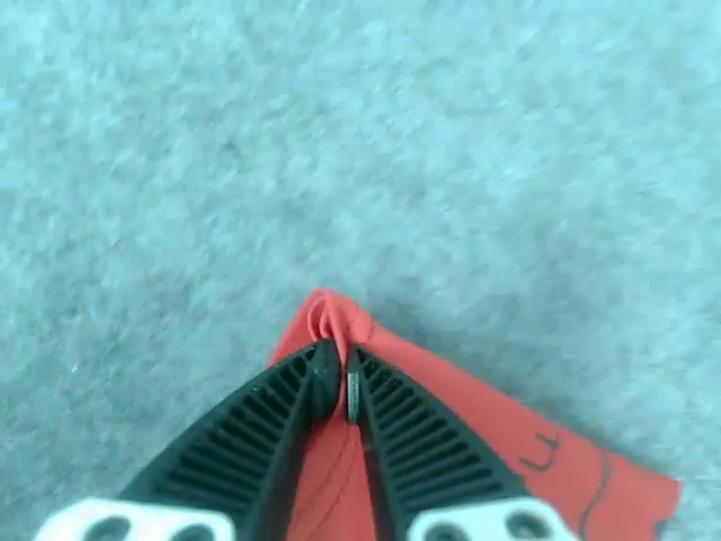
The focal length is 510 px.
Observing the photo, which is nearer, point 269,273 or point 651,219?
point 269,273

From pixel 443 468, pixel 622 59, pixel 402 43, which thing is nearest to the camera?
pixel 443 468

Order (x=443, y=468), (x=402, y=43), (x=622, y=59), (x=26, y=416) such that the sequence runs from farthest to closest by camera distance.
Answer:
(x=622, y=59) → (x=402, y=43) → (x=26, y=416) → (x=443, y=468)

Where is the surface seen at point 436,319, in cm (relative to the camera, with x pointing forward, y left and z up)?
(19.2, -2.5, -1.8)

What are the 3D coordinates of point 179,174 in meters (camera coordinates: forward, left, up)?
(0.169, 0.064, 0.032)

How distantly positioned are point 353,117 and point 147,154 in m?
0.07

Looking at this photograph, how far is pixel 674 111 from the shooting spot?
0.727ft

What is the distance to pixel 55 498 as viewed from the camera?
0.16m

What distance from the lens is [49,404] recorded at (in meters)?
0.16

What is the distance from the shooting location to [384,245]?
18.7 centimetres

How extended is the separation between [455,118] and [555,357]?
0.10 meters

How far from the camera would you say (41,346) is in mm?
158

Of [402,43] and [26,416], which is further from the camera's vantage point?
[402,43]

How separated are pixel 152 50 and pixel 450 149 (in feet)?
0.36

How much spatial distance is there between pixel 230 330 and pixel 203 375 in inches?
0.67

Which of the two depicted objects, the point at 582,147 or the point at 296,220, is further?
the point at 582,147

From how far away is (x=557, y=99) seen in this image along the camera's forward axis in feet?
0.68

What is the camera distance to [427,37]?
193 mm

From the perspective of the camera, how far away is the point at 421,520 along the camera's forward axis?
0.08 metres

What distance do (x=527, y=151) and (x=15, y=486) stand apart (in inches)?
8.33

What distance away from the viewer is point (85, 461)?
16.0 centimetres

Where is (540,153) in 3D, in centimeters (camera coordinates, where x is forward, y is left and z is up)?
(20.4, -6.8, 4.7)

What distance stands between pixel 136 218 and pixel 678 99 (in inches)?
8.87
